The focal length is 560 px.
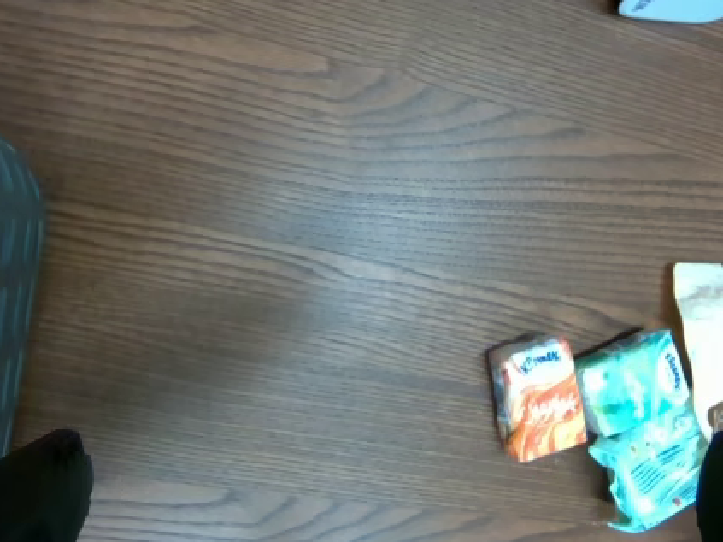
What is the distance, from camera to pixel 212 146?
34.7 centimetres

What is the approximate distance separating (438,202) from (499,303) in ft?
0.271

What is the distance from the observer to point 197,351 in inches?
13.77

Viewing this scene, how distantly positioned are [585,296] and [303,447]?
0.737 feet

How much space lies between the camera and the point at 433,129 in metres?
0.373

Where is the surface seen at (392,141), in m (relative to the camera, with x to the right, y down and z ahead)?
(0.021, -0.086, 0.368)

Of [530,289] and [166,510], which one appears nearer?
[166,510]

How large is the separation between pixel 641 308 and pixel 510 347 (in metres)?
0.117

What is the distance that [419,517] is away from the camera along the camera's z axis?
382 mm

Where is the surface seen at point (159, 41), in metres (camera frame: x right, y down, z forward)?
(-0.123, -0.140, 0.339)

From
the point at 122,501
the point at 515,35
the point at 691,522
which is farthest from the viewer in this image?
the point at 691,522

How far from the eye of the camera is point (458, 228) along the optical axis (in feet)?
1.242

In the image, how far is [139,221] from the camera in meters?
0.340

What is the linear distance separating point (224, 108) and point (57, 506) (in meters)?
0.299

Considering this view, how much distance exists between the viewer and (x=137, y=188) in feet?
1.114

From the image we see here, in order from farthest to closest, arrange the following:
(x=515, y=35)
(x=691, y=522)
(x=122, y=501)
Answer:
(x=691, y=522), (x=515, y=35), (x=122, y=501)

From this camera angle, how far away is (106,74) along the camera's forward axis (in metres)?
0.334

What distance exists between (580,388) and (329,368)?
0.171 meters

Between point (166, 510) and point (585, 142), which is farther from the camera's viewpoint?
point (585, 142)

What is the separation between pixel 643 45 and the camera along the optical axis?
401 mm

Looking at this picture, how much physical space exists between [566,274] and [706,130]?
0.160 metres

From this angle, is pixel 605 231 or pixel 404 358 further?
pixel 605 231

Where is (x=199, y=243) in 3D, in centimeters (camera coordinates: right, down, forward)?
(-10.1, -1.7, 34.7)
